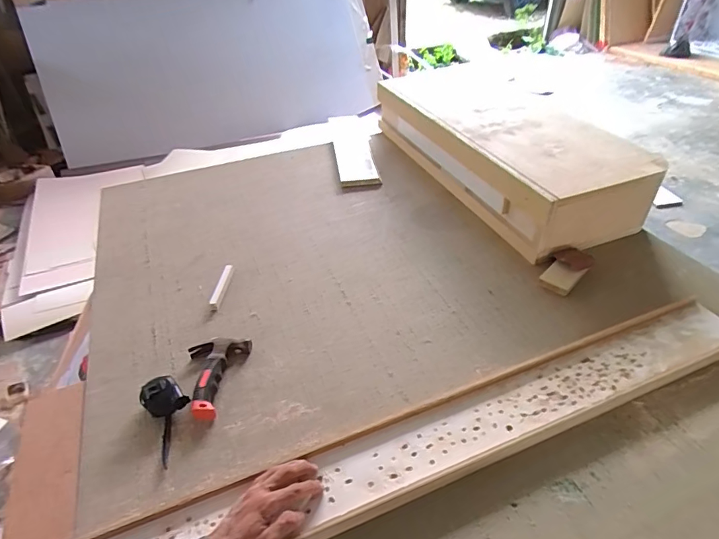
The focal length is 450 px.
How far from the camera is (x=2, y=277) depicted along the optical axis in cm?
210.1

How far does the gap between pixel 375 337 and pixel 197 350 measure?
320 millimetres

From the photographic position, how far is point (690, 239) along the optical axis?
213.7cm

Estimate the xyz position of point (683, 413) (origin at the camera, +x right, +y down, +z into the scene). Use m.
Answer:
(0.492, 0.219, 0.684)

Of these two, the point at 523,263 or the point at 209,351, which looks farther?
the point at 523,263

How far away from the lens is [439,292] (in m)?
0.909

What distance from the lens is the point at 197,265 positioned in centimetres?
100.5

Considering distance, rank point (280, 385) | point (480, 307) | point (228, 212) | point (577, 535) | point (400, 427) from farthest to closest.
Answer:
point (228, 212)
point (480, 307)
point (280, 385)
point (400, 427)
point (577, 535)

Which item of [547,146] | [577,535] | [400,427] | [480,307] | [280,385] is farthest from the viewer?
[547,146]

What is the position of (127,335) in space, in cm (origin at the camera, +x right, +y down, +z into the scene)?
(-43.8, 12.4, 84.9)

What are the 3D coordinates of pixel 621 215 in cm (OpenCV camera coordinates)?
(56.3, -11.6, 96.7)

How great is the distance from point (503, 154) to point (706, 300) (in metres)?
0.487

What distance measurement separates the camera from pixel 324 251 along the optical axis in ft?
3.392

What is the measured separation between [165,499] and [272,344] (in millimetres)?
296

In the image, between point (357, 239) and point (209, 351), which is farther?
point (357, 239)

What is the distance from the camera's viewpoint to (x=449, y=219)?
43.43 inches

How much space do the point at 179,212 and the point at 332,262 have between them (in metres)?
0.480

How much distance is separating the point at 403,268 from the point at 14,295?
191.0 centimetres

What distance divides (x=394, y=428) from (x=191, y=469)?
0.980ft

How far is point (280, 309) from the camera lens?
0.898m

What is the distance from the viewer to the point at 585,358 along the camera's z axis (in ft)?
2.448

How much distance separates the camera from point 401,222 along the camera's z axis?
3.627 ft

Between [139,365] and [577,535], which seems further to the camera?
[139,365]
